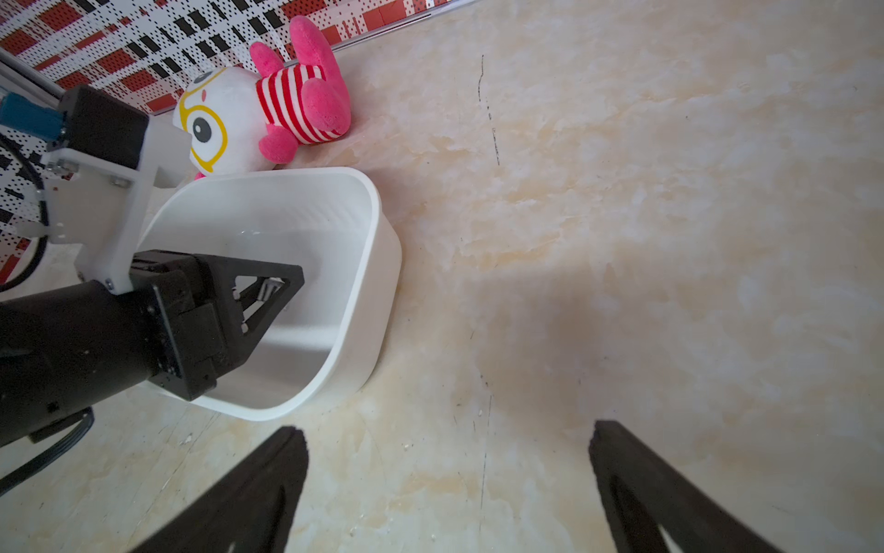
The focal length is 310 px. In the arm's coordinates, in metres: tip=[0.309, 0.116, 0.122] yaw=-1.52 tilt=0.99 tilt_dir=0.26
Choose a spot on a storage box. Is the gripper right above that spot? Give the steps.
Storage box: at (373, 215)
Going straight down, the gripper lands at: (500, 452)
Offset right in the image ≈ -0.063 m
Offset up in the image ≈ 0.128 m
Image right, in the arm's axes = (cos(yaw), sin(yaw)) = (cos(-1.52), sin(-1.52)) = (0.051, -0.999)
Image up, in the arm's axes = (-sin(yaw), cos(yaw)) = (0.999, 0.051)
Move = offset right * image right + offset up * image up = -0.063 * (0.051, -0.999) + 0.128 * (0.999, 0.051) = (0.125, 0.069) m
Goal = tip + move = (0.309, 0.116) + (0.125, 0.069) = (0.434, 0.185) m
Length of the move = sqrt(0.125^2 + 0.069^2) = 0.143 m
Lined up (within 0.02 m)? 0.143 >= 0.02, so no
